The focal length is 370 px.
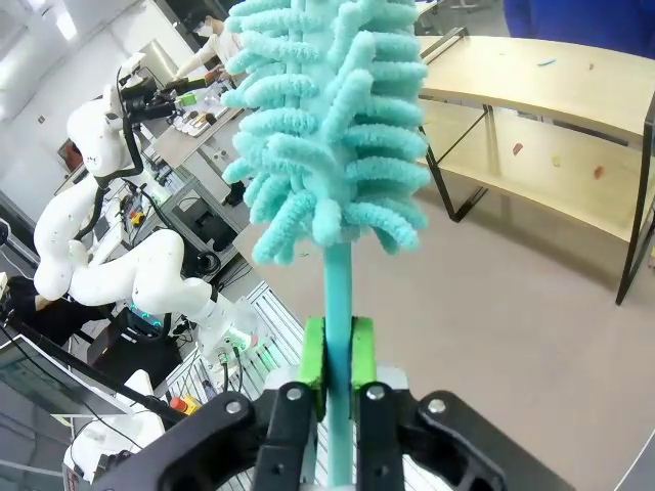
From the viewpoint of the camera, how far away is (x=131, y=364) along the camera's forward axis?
2058 millimetres

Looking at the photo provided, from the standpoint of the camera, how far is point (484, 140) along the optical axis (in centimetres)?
65.1

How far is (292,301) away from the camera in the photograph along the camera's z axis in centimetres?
88.4

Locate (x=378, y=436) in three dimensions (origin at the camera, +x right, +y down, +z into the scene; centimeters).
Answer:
(1.3, 4.5, 8.3)

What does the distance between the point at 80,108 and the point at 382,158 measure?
0.866 m

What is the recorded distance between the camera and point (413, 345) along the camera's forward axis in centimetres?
65.4

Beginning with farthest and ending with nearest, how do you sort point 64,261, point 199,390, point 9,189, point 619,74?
point 9,189 → point 199,390 → point 64,261 → point 619,74

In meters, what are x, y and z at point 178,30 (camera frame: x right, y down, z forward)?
(-2.459, -3.684, 5.002)

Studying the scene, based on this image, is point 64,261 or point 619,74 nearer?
point 619,74

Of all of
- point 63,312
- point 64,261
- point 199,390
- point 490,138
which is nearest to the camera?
point 490,138

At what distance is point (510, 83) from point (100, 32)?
6.358 metres

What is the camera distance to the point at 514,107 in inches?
15.90

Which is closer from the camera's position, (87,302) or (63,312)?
(87,302)

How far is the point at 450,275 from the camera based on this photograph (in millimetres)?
704

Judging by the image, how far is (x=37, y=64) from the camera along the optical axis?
10.534 ft

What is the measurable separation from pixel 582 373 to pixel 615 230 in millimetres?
226

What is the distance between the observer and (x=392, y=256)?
81.4 cm

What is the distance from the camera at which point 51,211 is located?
77.7 centimetres

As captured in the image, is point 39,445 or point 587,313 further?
point 39,445

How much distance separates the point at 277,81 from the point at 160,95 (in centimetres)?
70.9

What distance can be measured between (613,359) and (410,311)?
393 millimetres

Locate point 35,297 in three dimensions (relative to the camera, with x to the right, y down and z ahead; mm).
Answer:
(-2062, 315, 2023)

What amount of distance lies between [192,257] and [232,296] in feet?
1.288
